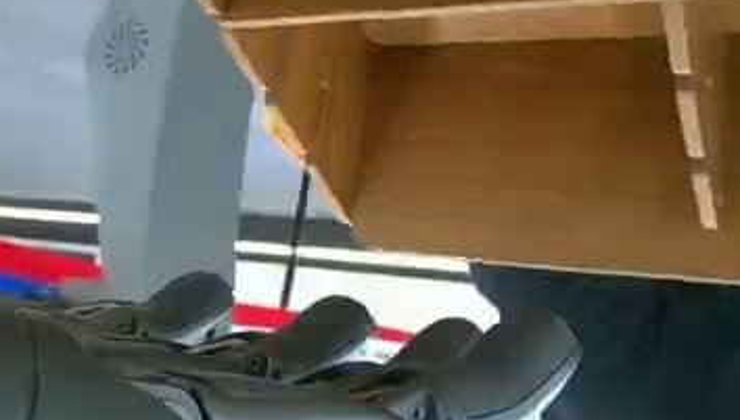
point x=385, y=274 camera range	219.5 inches
point x=151, y=255 depth (from camera)	49.5 inches
point x=519, y=170 z-depth	9.6 inches
viewer distance to point x=548, y=255	9.2 inches
point x=371, y=210 to point x=548, y=255 straight line	2.1 inches
camera-to-point x=371, y=210 distance	10.2 inches
